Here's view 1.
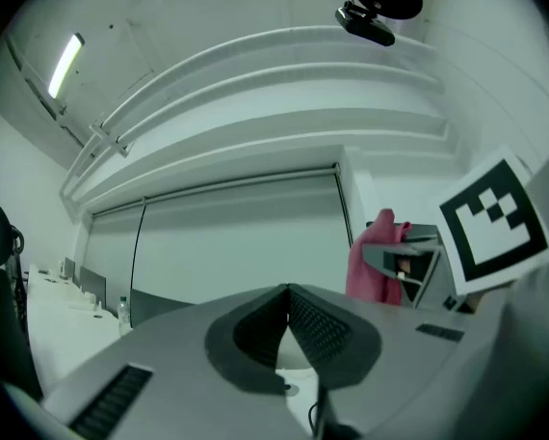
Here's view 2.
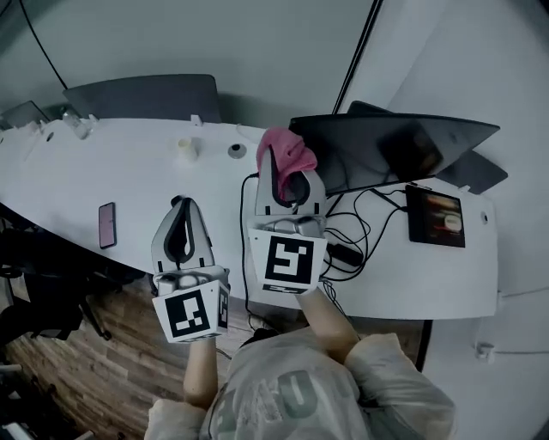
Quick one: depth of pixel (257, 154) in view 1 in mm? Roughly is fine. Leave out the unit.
819
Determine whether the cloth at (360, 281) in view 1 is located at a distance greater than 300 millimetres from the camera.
no
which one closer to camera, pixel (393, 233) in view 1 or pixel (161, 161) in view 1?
pixel (393, 233) in view 1
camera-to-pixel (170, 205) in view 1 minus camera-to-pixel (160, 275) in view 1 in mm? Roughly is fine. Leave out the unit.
183
